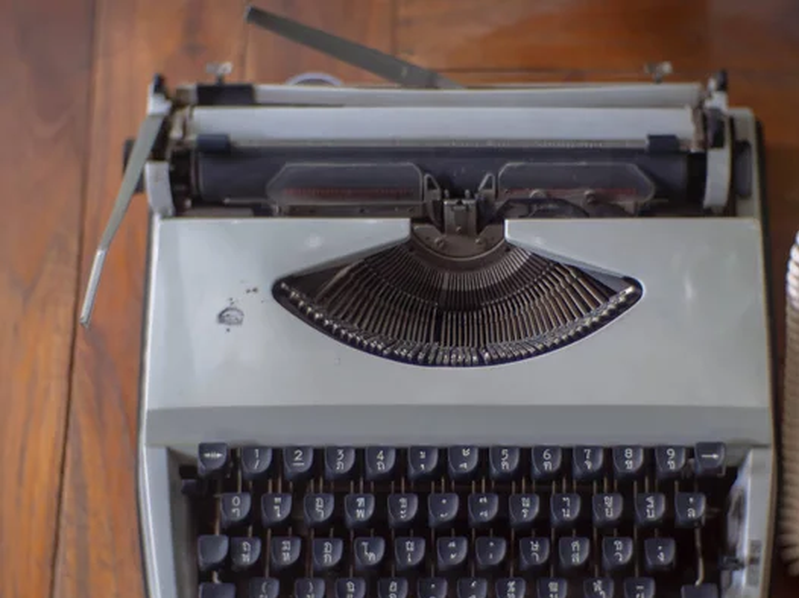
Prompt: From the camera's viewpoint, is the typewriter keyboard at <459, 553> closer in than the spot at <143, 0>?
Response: Yes.

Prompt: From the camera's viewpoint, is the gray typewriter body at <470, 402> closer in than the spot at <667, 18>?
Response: Yes.

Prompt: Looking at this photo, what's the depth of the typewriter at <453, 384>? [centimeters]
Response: 83.3 cm.

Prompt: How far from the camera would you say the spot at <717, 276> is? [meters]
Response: 0.847 m.

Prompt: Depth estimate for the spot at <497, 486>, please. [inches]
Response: 33.3 in.

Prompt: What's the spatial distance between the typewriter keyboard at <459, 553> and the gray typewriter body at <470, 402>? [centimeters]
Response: 6.9 cm.

